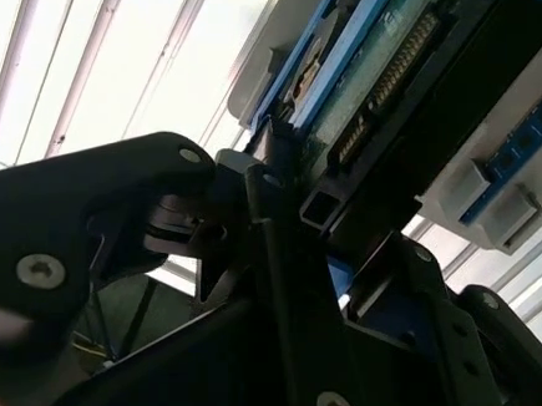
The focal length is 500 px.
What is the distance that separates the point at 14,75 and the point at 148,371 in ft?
0.962

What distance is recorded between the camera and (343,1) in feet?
0.588

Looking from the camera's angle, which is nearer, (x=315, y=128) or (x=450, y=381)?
(x=450, y=381)

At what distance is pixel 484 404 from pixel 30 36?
0.995 ft

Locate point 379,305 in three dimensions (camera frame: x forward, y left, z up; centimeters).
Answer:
(11.6, -2.6, -2.4)

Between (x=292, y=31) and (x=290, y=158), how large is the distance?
0.520ft

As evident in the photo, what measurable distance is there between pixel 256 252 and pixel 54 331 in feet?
0.126

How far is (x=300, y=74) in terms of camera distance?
0.633ft

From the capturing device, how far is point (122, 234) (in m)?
0.098

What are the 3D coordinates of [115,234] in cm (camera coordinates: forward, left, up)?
(9.6, 3.0, -0.6)

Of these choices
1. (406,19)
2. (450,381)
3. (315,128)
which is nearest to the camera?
(450,381)

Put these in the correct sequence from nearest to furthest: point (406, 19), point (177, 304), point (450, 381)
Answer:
point (450, 381)
point (406, 19)
point (177, 304)

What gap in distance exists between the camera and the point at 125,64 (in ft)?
0.965

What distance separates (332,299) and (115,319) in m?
1.493

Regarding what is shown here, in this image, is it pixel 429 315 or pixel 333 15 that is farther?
pixel 333 15

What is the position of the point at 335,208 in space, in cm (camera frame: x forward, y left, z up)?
(10.9, -1.4, -0.1)

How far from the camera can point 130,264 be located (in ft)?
0.331

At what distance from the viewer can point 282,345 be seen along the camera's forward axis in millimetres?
72

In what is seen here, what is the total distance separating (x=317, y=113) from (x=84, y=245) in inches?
3.42

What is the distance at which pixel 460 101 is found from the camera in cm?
9.4

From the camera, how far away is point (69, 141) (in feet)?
1.067

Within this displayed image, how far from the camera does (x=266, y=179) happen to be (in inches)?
4.52

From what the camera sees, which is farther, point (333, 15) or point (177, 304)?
point (177, 304)
